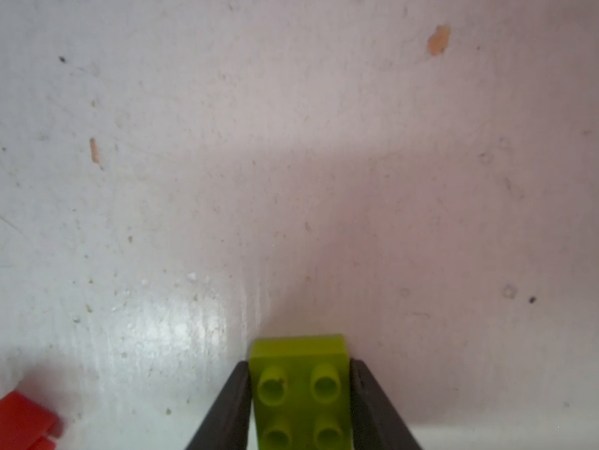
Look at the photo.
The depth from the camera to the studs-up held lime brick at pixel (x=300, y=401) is 8.6 centimeters.
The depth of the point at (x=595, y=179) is 8.5 centimeters.
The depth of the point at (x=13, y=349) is 9.9 centimeters.
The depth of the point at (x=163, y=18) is 7.9 centimeters.
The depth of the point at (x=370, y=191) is 8.8 centimeters.
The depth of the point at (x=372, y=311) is 9.4 centimeters.
